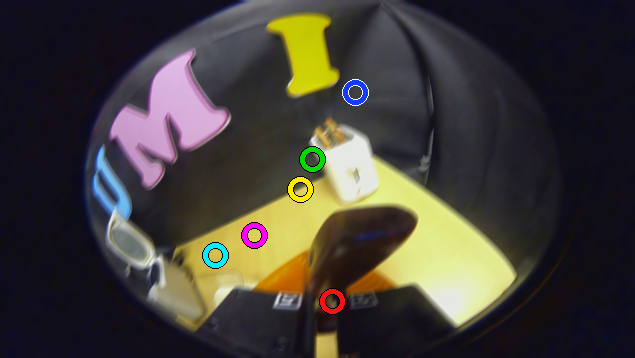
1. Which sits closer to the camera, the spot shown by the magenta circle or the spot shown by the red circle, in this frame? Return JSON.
{"value": "spot shown by the red circle"}
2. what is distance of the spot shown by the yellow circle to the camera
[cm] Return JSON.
{"value_cm": 57.8}
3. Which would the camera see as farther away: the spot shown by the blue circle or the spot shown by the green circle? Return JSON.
{"value": "spot shown by the green circle"}
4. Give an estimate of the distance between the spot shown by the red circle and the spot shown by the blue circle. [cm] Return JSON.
{"value_cm": 54.0}
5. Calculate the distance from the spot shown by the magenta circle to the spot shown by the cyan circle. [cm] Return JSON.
{"value_cm": 20.1}
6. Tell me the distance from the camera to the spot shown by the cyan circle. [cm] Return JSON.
{"value_cm": 43.7}
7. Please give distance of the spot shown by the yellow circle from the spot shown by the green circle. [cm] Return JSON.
{"value_cm": 13.4}
